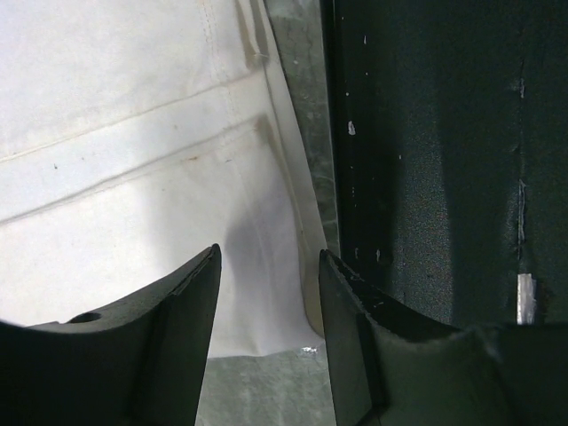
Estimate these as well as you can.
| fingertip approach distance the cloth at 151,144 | 50 millimetres |
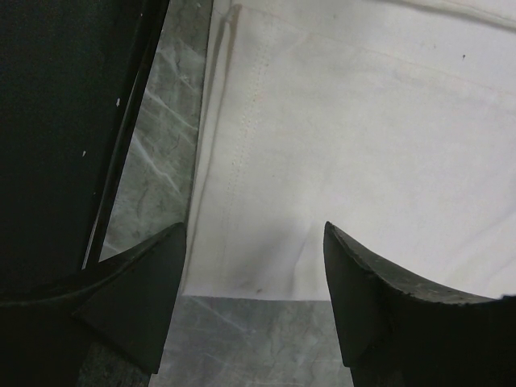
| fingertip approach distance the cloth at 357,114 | 53 millimetres |
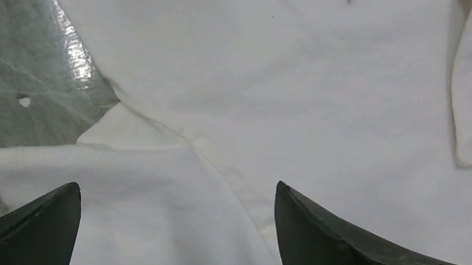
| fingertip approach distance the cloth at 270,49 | 118 millimetres |
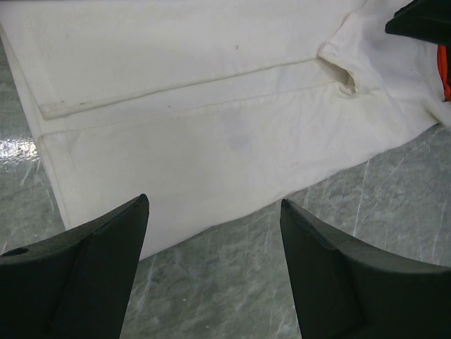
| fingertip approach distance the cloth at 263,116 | 193 millimetres |
